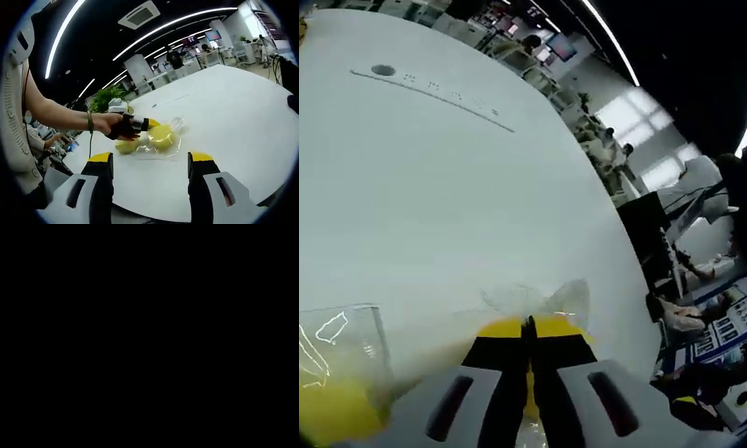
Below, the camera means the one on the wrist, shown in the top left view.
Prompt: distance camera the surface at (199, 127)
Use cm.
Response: 27.2 centimeters.

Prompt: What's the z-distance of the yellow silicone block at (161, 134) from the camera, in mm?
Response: 282 millimeters.

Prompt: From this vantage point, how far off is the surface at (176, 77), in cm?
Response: 303.0 centimeters.

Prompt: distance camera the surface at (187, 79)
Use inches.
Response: 35.9 inches.

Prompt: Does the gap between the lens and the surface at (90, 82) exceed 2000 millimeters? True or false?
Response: True.

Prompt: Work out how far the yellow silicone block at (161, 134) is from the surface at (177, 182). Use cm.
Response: 14.9 centimeters.

